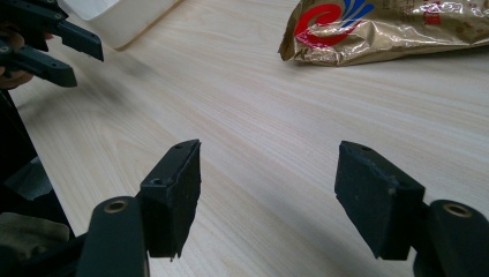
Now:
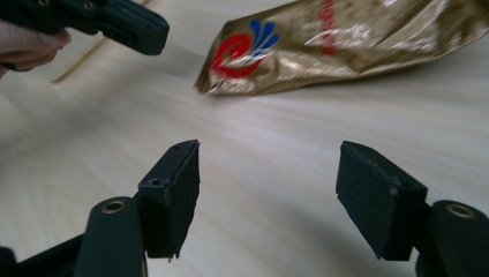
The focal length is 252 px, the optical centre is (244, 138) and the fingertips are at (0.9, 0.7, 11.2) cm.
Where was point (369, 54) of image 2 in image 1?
[482, 25]
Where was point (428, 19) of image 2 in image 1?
out of view
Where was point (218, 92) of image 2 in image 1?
[301, 61]
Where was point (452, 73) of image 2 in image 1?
out of view
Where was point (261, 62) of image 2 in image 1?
[352, 32]
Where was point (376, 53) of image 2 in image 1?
out of view
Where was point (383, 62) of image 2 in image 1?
out of view
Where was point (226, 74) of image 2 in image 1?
[311, 43]
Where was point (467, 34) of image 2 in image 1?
out of view
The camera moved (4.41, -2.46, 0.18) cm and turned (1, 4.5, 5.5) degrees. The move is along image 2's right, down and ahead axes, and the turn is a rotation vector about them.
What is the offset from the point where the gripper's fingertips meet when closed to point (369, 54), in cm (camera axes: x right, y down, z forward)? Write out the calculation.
In image 1: (482, 25)
Lens distortion: small
Without the rotation = (482, 25) rotated by (-1, -4.5, -5.5) degrees = (435, 18)
Disparity in x = 435 - 369 = 66 px
Pixels from centre = 435 - 244 = 191 px
Depth = (focal length × move right - pixels from centre × move ahead) / disparity = (252 × 4.41 - 191 × 0.18) / 66 = (1111.32 - 34.38) / 66 = 1076.94 / 66 = 16.3 cm
Right of the camera ≈ 8.2 cm
Down from the camera ≈ -5.5 cm
Offset = (right, down, depth) - fingertips = (8.2, -5.5, 16.3) - (0.9, 0.7, 11.2) = (7.3, -6.2, 5.1) cm
Is that point where the fingertips would close? no
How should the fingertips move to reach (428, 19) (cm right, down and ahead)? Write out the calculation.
In image 1: out of view, so can't triangulate
Depth by eye ≈ 14.6 cm
Right of the camera ≈ 10.8 cm
Down from the camera ≈ -7.0 cm
Offset = (right, down, depth) - fingertips = (10.8, -7.0, 14.6) - (0.9, 0.7, 11.2) = (9.9, -7.7, 3.4) cm
Is that point where the fingertips would close? no
